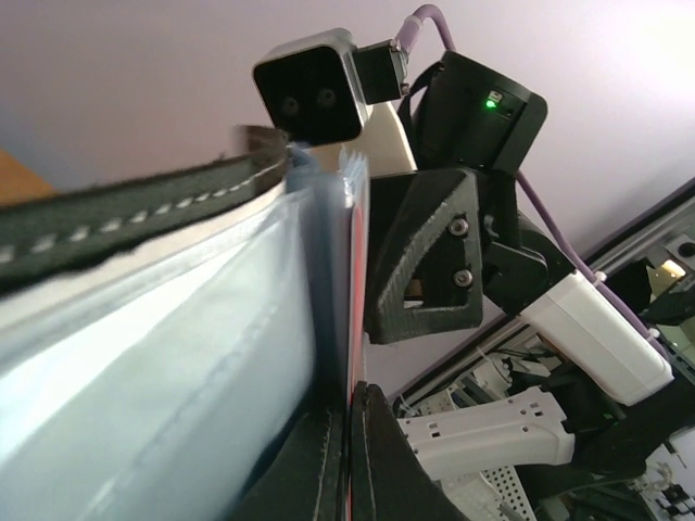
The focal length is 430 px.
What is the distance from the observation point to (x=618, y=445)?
1.224 feet

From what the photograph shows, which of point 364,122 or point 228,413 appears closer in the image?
point 228,413

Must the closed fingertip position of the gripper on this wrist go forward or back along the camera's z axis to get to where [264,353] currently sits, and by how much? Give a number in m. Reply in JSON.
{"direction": "back", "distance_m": 0.022}

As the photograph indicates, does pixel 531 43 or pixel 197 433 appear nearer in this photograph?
pixel 197 433

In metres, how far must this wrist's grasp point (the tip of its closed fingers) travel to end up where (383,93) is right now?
0.134

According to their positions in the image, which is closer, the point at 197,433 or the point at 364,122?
the point at 197,433

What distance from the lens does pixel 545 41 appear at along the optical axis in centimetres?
54.2

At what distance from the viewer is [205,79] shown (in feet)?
1.769

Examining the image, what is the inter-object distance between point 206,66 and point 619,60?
538 mm

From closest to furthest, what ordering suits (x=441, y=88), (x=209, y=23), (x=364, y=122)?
(x=364, y=122)
(x=441, y=88)
(x=209, y=23)

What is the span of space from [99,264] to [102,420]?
19 millimetres

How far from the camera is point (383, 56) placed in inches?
6.82

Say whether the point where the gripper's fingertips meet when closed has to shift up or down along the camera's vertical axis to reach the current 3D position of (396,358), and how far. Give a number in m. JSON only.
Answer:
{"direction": "down", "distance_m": 0.154}

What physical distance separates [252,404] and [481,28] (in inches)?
23.12

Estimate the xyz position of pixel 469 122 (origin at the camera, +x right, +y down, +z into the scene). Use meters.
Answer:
(0.070, -0.076, 0.237)

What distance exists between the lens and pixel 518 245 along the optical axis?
0.880ft

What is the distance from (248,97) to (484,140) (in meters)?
0.399

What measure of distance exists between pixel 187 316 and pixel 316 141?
146mm

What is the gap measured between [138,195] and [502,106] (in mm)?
227

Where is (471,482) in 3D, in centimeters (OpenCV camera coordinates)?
(22.6, 39.8, 74.5)

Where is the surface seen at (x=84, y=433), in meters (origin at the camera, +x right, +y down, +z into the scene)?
(-0.029, 0.020, 0.048)

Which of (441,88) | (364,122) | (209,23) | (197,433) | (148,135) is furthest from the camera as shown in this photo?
(148,135)

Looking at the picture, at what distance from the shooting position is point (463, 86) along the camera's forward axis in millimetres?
234

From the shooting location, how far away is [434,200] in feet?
0.505

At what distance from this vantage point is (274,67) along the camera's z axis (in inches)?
7.04

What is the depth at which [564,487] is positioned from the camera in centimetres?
167.0

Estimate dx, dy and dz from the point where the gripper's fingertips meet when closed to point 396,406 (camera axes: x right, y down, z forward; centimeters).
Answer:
(10.1, 25.2, 71.6)
